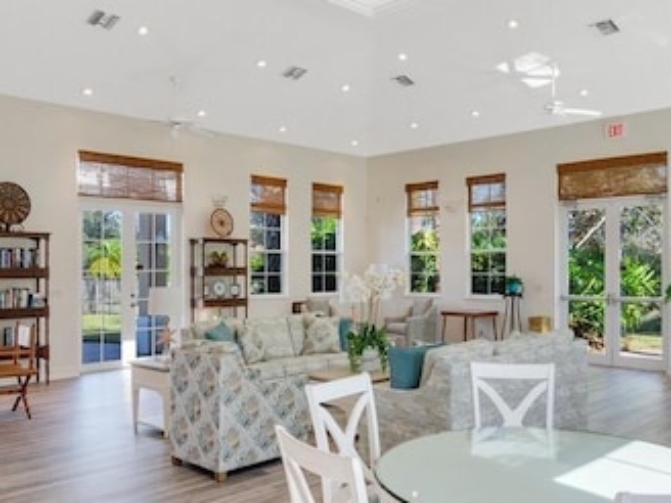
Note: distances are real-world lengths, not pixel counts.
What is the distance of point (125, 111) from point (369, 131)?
400 cm

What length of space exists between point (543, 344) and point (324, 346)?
2266 millimetres

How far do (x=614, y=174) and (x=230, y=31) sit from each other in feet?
18.0

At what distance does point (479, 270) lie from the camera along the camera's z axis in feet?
36.4

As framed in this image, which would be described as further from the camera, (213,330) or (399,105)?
(399,105)

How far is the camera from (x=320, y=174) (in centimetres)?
1195

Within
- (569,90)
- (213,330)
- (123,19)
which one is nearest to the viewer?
(213,330)

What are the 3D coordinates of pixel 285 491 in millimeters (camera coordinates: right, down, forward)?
(-309, 1512, 4308)

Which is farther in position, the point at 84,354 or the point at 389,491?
the point at 84,354

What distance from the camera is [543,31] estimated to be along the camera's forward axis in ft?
24.4

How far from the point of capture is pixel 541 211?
1018 cm

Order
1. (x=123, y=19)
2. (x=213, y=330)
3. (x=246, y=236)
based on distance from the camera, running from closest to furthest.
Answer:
(x=213, y=330)
(x=123, y=19)
(x=246, y=236)

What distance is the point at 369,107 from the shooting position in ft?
34.5

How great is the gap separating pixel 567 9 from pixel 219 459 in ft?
18.0

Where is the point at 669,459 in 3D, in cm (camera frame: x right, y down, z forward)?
(119, 74, 239)

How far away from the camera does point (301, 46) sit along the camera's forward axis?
8297 millimetres

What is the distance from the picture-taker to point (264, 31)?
7845 mm

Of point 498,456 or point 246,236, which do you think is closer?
point 498,456

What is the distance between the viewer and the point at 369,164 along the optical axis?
501 inches

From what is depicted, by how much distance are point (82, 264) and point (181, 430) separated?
488 centimetres

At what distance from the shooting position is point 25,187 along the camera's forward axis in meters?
8.56

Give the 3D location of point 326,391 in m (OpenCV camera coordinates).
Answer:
(-0.03, 0.57, 2.80)

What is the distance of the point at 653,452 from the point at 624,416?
14.1 feet
